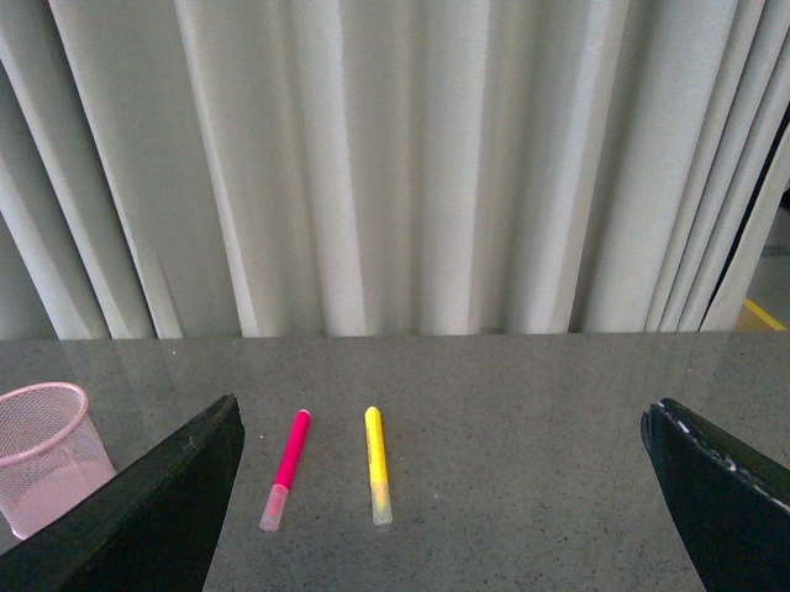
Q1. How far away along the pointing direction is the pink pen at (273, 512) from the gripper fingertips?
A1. Around 191 millimeters.

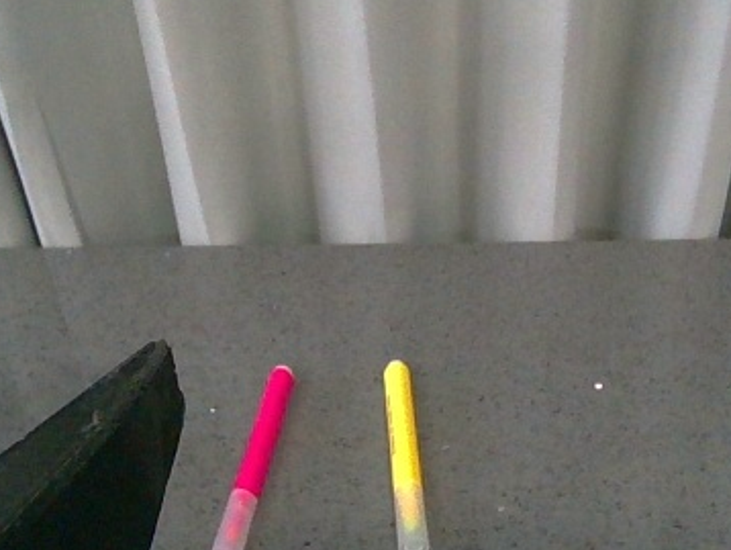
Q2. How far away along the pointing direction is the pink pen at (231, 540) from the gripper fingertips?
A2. Around 188 millimeters.

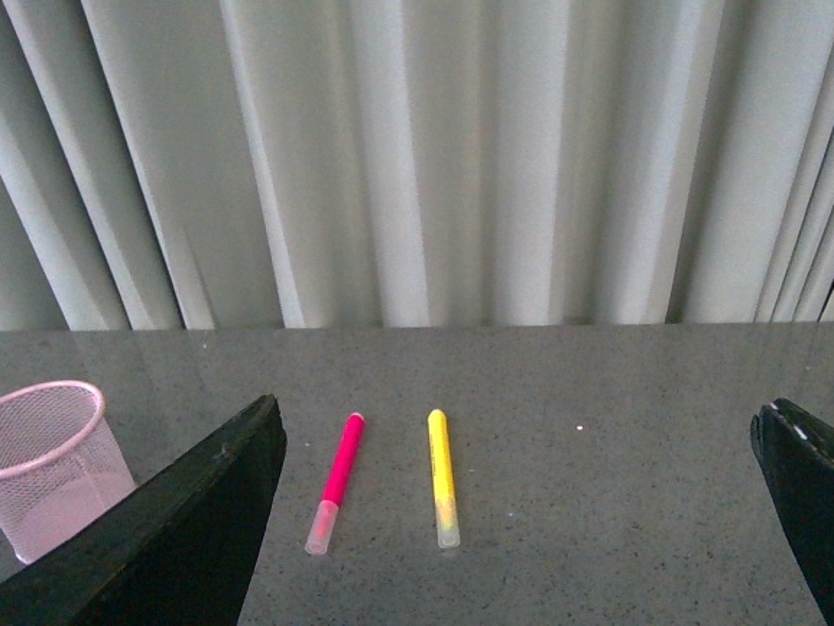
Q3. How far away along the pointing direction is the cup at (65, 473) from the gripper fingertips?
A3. Around 172 millimeters.

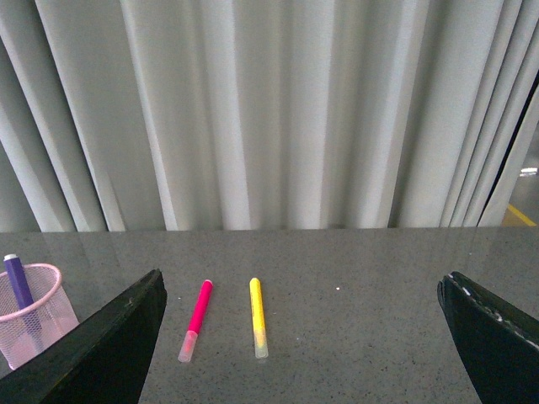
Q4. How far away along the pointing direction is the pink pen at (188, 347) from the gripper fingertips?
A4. Around 194 millimeters.

